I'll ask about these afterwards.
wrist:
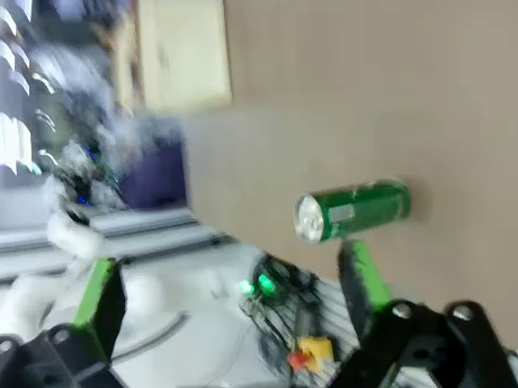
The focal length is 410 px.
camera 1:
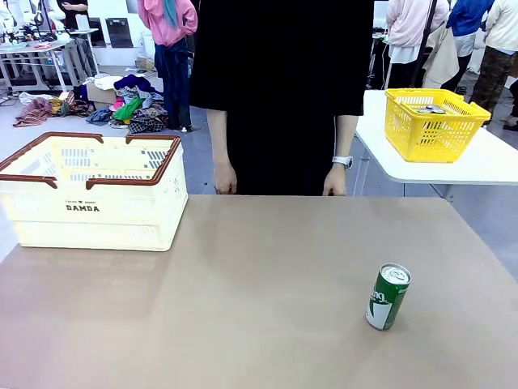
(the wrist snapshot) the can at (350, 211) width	4.7 cm
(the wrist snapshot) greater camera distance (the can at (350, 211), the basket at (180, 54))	the basket
